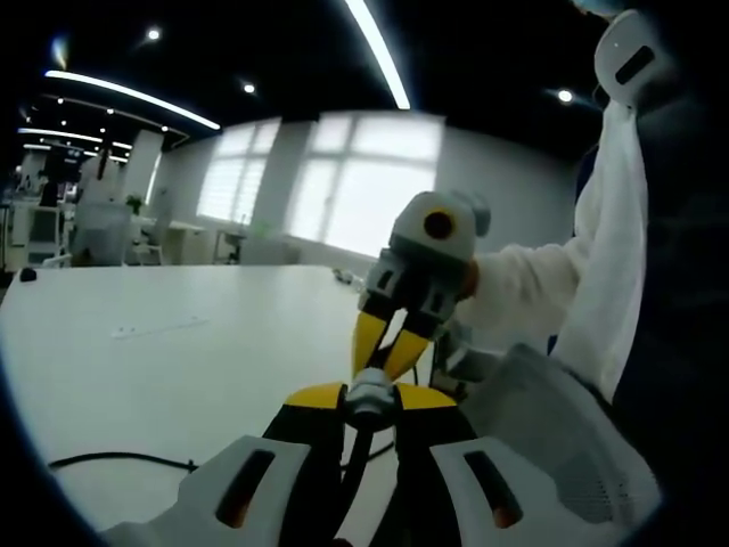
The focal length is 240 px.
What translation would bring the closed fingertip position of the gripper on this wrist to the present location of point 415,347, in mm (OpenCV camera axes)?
(29, -11, 41)

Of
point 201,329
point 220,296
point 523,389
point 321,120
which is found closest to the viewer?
point 523,389

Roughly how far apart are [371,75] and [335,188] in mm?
1431

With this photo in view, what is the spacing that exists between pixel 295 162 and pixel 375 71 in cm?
154.9

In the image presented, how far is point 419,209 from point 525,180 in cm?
257.6

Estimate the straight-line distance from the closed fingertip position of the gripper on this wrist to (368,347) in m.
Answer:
0.044

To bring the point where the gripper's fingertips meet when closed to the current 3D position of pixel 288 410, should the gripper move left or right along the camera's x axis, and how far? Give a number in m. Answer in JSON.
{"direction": "left", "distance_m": 0.033}

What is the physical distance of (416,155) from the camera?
2368 mm

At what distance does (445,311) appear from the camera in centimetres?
18.3

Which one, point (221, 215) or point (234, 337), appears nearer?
point (234, 337)

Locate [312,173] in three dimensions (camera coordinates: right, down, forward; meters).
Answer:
(-0.678, -1.277, 2.753)

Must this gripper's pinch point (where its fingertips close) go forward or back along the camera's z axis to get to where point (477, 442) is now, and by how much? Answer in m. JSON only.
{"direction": "back", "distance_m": 0.058}

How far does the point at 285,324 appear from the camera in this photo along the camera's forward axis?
70.4 centimetres

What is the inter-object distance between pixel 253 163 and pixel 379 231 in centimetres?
225.0

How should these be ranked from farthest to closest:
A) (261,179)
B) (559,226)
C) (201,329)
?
(261,179) → (559,226) → (201,329)

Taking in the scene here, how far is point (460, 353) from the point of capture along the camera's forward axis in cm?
122.3

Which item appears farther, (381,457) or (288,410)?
(381,457)

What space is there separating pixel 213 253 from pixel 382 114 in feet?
9.841

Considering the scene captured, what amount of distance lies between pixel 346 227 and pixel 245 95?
8.490 ft

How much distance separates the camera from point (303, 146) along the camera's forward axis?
9.112 ft

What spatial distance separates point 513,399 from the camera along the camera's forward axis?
226 mm

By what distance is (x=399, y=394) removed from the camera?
92mm

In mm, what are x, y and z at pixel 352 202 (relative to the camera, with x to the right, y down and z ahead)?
(-168, -838, 2624)

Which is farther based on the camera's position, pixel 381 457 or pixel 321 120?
pixel 321 120

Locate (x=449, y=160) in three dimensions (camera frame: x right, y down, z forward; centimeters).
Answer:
(86.0, -122.8, 223.0)

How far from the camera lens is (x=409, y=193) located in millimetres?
2420

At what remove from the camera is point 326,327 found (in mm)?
775
